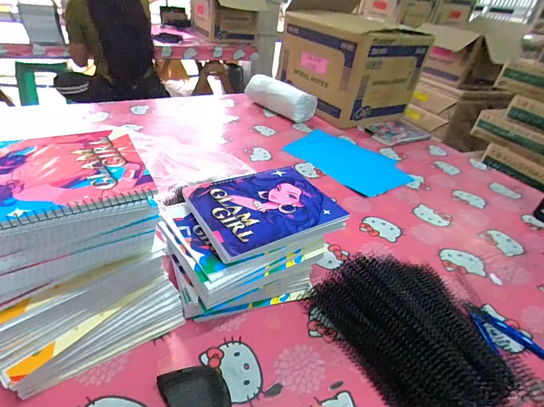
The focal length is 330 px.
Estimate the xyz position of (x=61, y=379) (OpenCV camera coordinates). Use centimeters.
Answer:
(-25.4, 21.2, 38.9)

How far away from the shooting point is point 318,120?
116.3cm

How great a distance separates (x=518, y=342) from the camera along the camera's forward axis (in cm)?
51.5

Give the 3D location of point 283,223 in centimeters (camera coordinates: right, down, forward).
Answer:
(1.5, 2.6, 44.5)

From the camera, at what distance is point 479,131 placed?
5.912ft

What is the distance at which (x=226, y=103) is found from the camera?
47.47 inches

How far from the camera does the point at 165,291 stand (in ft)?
1.498

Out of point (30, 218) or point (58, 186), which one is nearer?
point (30, 218)

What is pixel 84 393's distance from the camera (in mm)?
381

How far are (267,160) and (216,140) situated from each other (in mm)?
180

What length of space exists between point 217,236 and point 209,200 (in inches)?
3.00

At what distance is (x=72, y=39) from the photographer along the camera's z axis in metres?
1.507

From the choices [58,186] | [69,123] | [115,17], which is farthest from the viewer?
[115,17]

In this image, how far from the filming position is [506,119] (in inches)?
65.20

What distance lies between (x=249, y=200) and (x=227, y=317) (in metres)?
0.175

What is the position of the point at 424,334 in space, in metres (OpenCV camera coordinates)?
(0.192, 0.166, 0.431)

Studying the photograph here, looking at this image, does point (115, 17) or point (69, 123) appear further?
point (115, 17)

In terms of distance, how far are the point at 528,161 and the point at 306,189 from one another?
159.5cm

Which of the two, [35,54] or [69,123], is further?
[35,54]

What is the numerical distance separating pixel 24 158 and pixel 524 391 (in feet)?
2.177

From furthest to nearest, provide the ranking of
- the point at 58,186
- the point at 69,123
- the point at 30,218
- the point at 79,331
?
1. the point at 69,123
2. the point at 79,331
3. the point at 58,186
4. the point at 30,218

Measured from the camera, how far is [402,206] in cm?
79.0

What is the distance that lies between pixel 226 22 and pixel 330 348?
207.4cm
